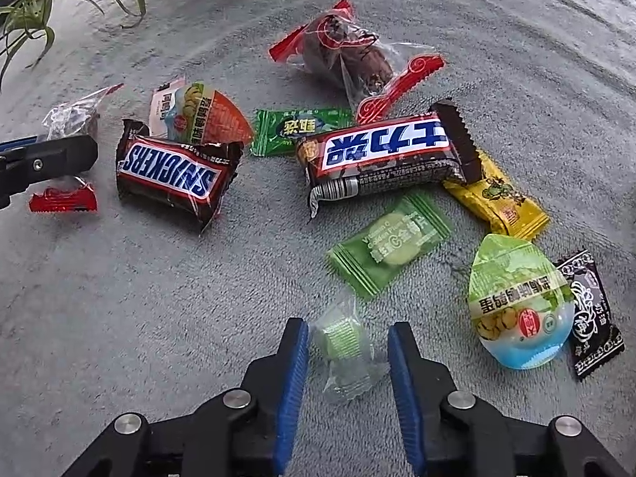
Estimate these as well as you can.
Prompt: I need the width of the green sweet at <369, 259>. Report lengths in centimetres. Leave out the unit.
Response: 2.1

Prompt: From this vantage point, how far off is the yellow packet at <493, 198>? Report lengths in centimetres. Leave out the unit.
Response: 13.9

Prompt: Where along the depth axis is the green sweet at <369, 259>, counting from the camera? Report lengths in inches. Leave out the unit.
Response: 5.5

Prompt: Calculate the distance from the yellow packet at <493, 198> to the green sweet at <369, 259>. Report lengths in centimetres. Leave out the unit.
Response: 5.7

